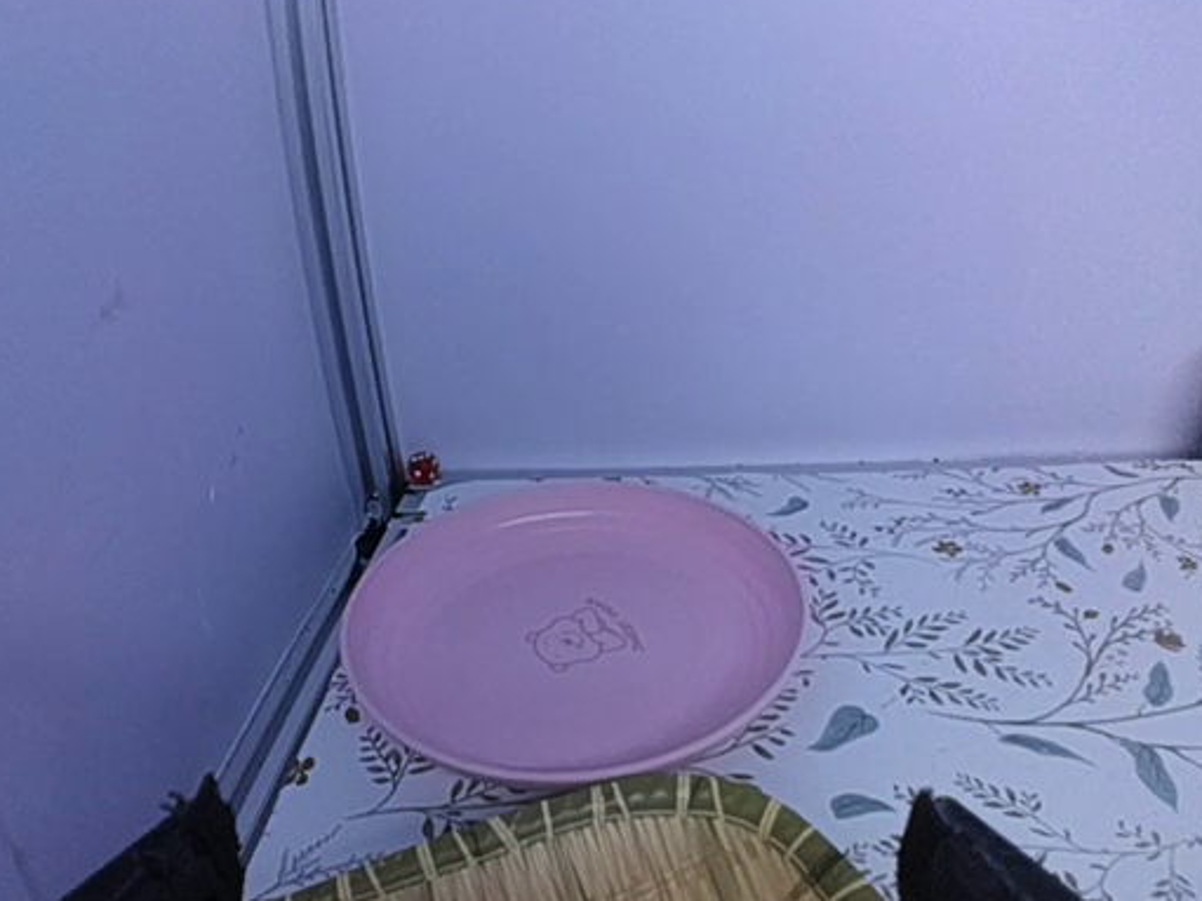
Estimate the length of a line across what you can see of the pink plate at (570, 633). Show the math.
Real size ≈ 19.1 cm
Edges: (342, 635), (800, 635)
Size in the image = 800 - 342 = 458 px
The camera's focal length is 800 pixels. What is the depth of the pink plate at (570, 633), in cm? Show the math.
Distance from the camera = focal length × real size / size in the image = 800 × 19.1 / 458 = 33.4 cm
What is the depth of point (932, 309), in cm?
45.4
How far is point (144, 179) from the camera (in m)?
0.30
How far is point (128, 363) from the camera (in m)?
0.29
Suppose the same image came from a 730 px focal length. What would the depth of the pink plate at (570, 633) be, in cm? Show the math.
Distance from the camera = focal length × real size / size in the image = 730 × 19.1 / 458 = 30.4 cm
